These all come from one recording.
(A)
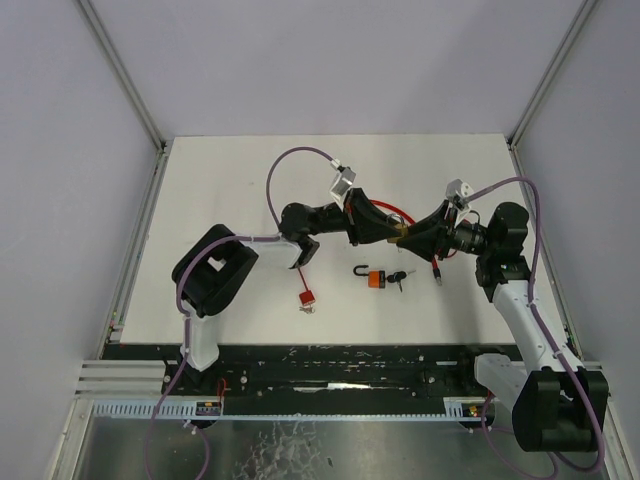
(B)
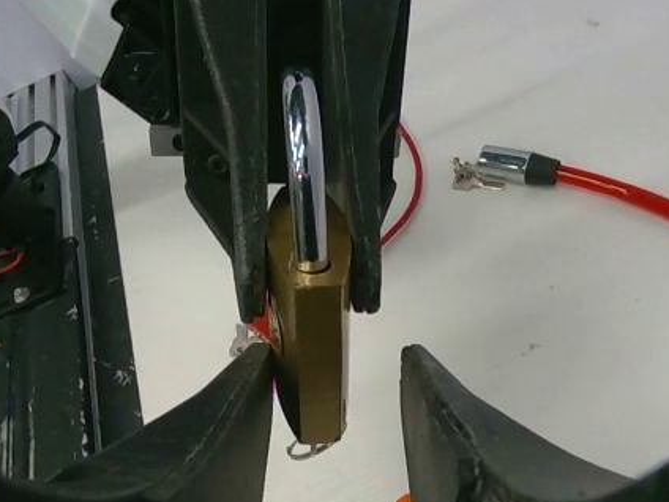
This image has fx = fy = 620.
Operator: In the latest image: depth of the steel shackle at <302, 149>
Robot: Approximately 0.108 m.
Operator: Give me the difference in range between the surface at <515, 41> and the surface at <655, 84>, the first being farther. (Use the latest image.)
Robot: Something like 0.084 m.
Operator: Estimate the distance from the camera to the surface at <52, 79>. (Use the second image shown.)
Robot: Its depth is about 0.807 m.
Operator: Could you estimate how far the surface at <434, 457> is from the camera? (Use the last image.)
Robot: About 0.087 m.
